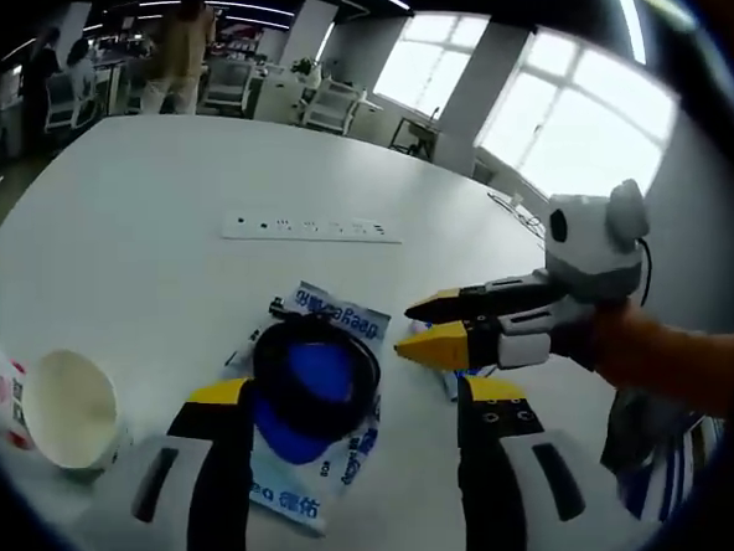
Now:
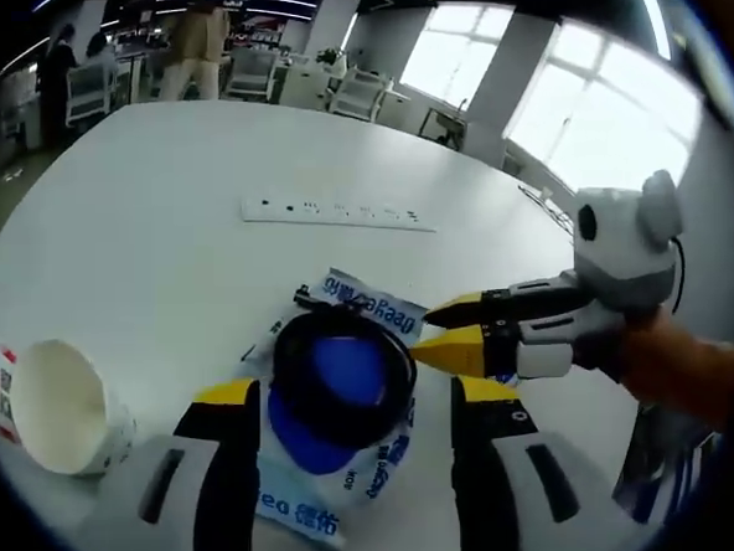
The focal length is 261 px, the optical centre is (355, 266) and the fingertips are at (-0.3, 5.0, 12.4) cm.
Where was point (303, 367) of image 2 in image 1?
[280, 370]
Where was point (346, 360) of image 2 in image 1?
[318, 363]
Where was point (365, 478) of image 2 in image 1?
[338, 466]
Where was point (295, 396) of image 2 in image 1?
[274, 395]
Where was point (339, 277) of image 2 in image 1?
[308, 289]
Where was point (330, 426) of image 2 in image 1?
[305, 420]
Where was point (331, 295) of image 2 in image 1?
[302, 306]
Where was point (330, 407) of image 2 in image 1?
[304, 403]
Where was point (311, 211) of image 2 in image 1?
[283, 228]
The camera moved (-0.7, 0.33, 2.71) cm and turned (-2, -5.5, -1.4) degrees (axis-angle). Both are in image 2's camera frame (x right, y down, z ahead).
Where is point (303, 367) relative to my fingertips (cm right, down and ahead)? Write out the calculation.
Match in image 1: (280, 370)
Lens distortion: too large to triangulate
Estimated depth ~ 16.5 cm
Right of the camera ~ -3.5 cm
Down from the camera ~ 6.8 cm
Offset = (right, down, depth) - fingertips = (-3.5, 6.8, 16.5) - (-0.3, 5.0, 12.4) = (-3.2, 1.8, 4.1) cm
Between the fingers? no
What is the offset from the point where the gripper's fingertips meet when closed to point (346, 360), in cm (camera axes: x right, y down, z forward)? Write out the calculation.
Match in image 1: (318, 363)
Lens distortion: small
Without the rotation = (318, 363) rotated by (2, 5.5, 1.4) degrees = (341, 351)
Parallax in y = 351 - 360 = -9 px, too small to triangulate
Estimated depth ~ 19.0 cm
Right of the camera ~ -0.7 cm
Down from the camera ~ 7.1 cm
Offset = (right, down, depth) - fingertips = (-0.7, 7.1, 19.0) - (-0.3, 5.0, 12.4) = (-0.4, 2.1, 6.6) cm
Between the fingers? no
